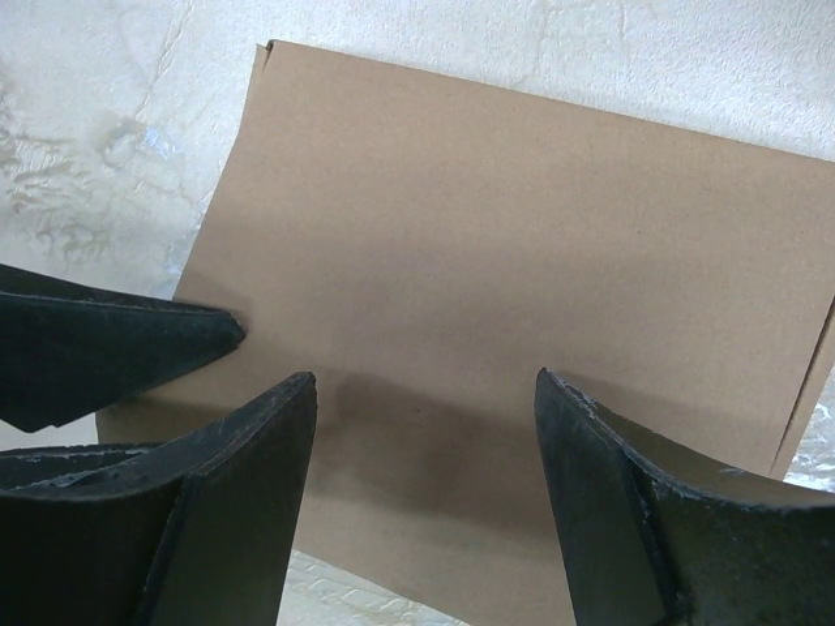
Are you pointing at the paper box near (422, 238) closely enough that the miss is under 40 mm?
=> yes
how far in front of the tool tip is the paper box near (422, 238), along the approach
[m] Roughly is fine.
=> ~0.04 m
